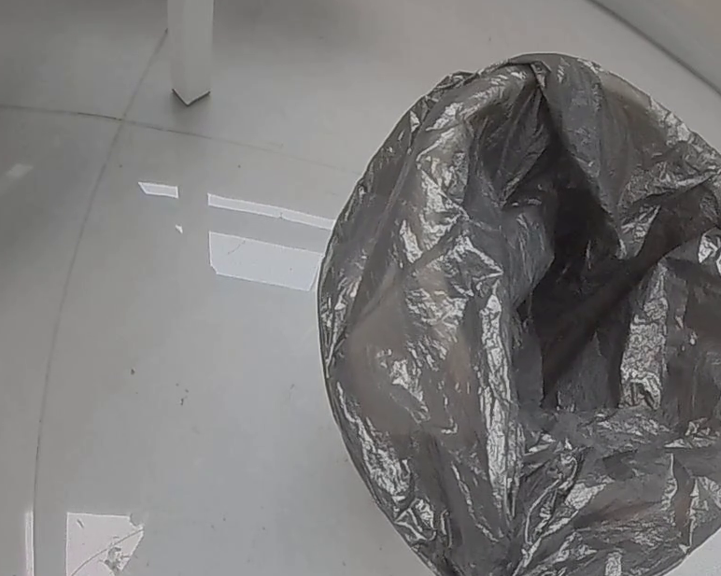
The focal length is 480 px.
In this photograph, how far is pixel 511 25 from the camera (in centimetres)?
61.5

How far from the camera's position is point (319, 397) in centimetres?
40.0

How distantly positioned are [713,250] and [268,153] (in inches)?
14.82

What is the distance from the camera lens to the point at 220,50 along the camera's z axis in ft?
1.620

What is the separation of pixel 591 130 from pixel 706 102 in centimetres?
72.7

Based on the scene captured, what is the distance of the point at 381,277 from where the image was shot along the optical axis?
0.174 m

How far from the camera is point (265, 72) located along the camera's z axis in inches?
19.55

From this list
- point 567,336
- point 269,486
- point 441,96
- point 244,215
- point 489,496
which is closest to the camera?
point 489,496

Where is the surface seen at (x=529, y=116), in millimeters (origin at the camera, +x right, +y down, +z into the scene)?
(76, -88, 232)

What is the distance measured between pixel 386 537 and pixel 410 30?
532mm

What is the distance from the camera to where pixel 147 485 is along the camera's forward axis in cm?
35.3

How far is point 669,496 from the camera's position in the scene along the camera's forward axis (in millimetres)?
142

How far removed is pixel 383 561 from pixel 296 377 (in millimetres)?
164

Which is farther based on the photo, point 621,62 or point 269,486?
point 621,62

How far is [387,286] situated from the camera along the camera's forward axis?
0.171 metres

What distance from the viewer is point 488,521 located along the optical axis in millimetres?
130

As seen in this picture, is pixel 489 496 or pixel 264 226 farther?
pixel 264 226

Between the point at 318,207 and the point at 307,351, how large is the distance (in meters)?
0.130

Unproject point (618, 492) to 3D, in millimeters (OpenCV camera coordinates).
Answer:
(87, 70, 142)

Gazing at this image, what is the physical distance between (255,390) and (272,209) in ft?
0.508

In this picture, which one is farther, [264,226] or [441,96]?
[264,226]

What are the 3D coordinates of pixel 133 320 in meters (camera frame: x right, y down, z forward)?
(-0.178, 0.018, 0.394)

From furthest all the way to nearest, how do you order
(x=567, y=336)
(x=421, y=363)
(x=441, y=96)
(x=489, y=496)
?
(x=567, y=336) > (x=441, y=96) > (x=421, y=363) > (x=489, y=496)
